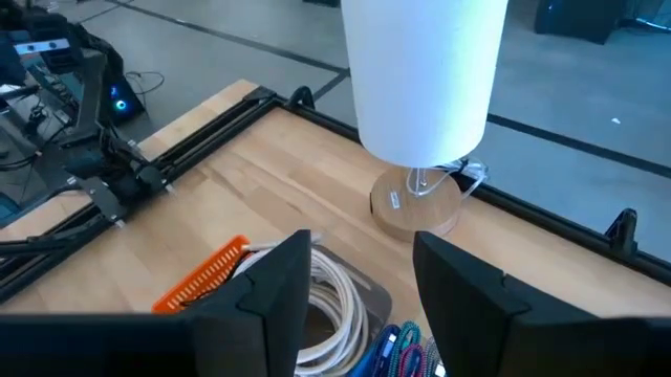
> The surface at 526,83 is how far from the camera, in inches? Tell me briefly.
The depth of the surface at 526,83 is 82.5 inches.
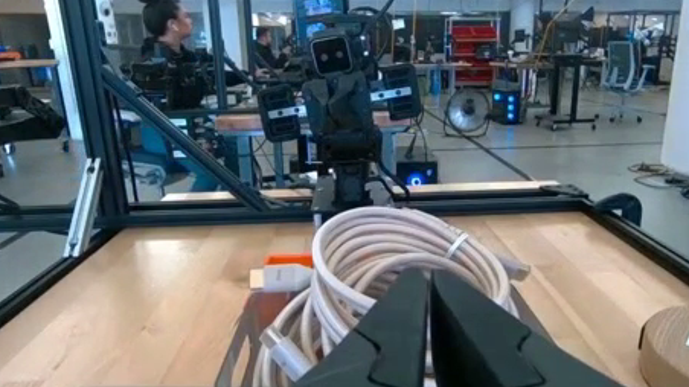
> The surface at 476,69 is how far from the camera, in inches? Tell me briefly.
The depth of the surface at 476,69 is 188.1 inches.
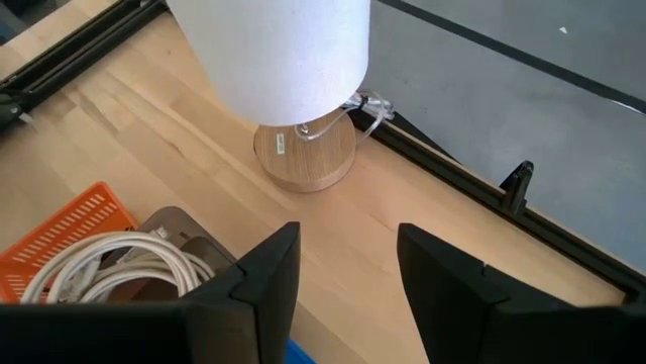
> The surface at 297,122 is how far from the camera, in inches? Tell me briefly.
The depth of the surface at 297,122 is 11.5 inches.
